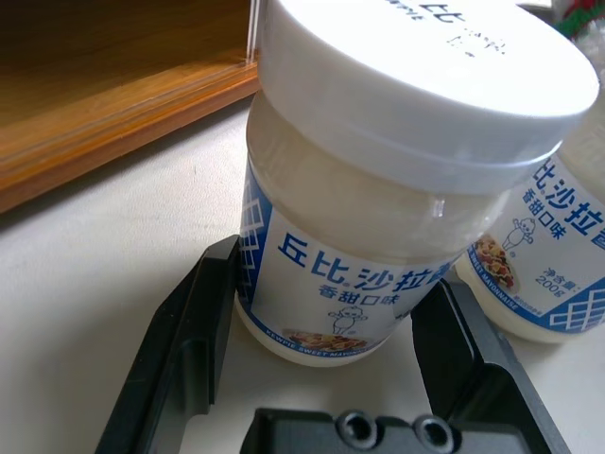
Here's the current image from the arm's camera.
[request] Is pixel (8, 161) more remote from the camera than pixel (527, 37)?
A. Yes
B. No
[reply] A.
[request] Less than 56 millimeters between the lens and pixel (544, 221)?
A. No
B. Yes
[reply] A.
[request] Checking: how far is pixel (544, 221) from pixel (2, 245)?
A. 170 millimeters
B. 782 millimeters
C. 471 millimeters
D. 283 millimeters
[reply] A.
